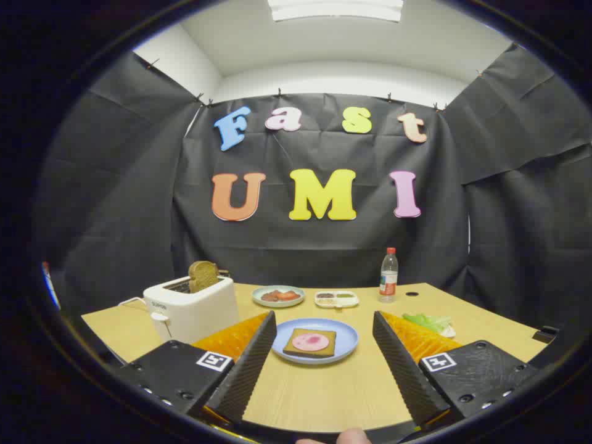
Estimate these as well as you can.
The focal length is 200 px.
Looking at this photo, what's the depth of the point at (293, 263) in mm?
1013 millimetres

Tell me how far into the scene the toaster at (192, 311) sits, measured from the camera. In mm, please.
257 millimetres

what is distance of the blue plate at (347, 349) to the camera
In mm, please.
320 millimetres

